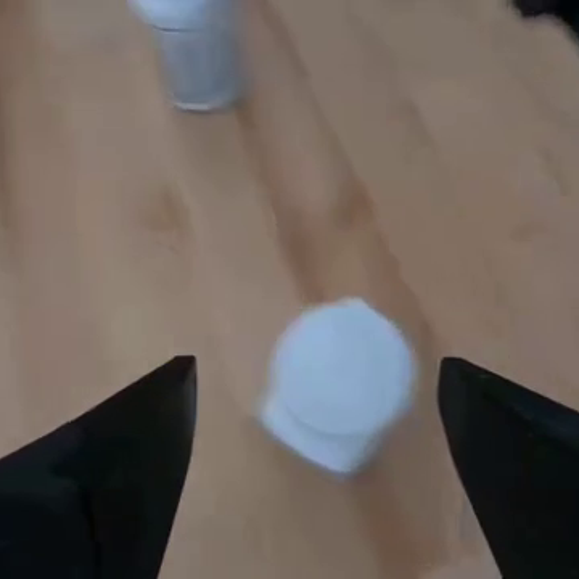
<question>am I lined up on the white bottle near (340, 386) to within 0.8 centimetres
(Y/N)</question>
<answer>N</answer>
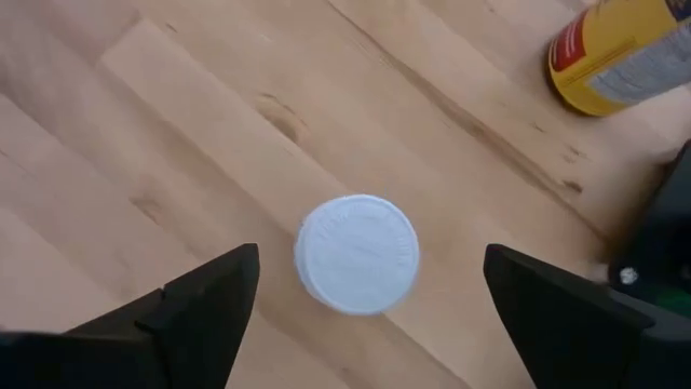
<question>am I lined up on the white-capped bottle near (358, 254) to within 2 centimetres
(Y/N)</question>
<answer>Y</answer>
